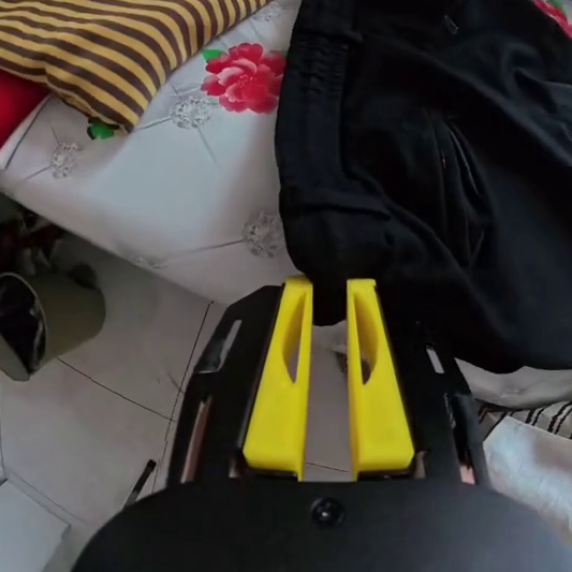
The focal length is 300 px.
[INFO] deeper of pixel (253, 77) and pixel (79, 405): pixel (79, 405)
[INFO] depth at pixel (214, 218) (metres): 0.242
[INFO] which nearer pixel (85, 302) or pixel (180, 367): pixel (85, 302)
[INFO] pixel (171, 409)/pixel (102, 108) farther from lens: pixel (171, 409)
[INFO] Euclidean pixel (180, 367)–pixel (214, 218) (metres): 1.029
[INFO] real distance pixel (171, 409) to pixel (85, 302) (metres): 0.524
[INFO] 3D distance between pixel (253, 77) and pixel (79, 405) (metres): 1.445
